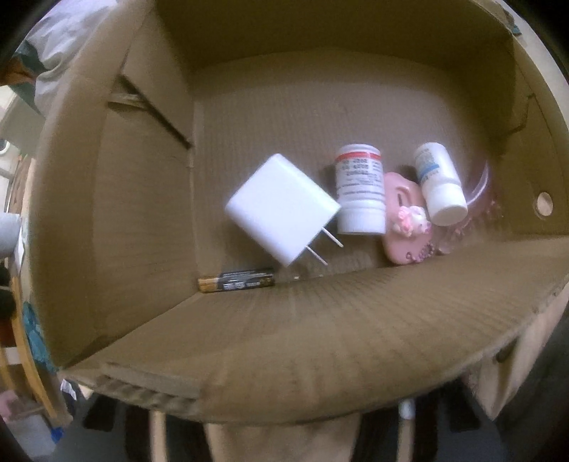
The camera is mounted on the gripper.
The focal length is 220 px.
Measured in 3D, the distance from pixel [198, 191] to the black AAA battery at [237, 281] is 5.9 centimeters.
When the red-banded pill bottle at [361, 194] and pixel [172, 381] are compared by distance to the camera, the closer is pixel [172, 381].
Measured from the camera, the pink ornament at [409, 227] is 10.4 centimeters away.
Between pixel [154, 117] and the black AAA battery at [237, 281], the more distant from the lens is the black AAA battery at [237, 281].
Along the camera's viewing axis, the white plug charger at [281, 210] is 9.9 centimeters out.
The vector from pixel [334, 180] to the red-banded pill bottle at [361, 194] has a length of 2.6 centimeters.
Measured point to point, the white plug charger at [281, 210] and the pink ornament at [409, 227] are 7.0 centimeters apart.
